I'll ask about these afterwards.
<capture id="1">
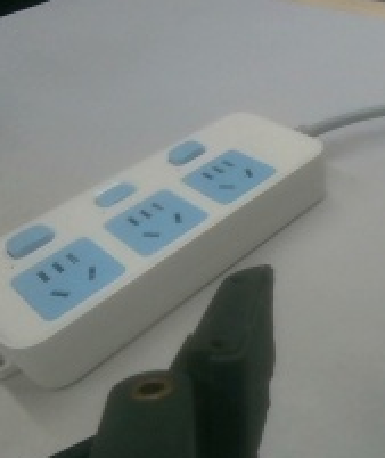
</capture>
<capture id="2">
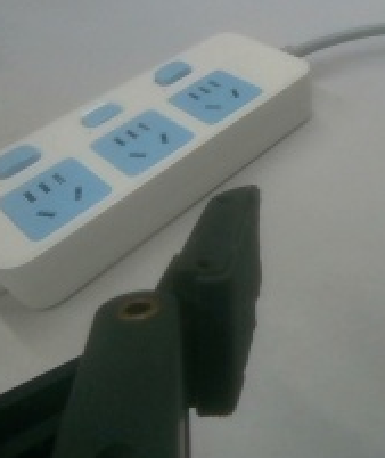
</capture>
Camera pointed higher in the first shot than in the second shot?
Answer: yes
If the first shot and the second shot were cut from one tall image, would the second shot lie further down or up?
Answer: down
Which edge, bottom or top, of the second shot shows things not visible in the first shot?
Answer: bottom
